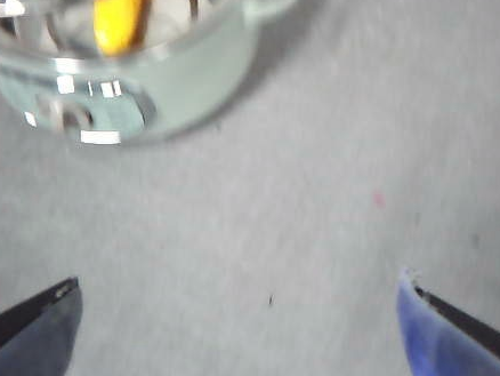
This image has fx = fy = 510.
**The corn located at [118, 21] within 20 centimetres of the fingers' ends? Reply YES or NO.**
NO.

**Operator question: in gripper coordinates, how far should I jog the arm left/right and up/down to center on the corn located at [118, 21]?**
Left by 10.7 centimetres; up by 5.0 centimetres.

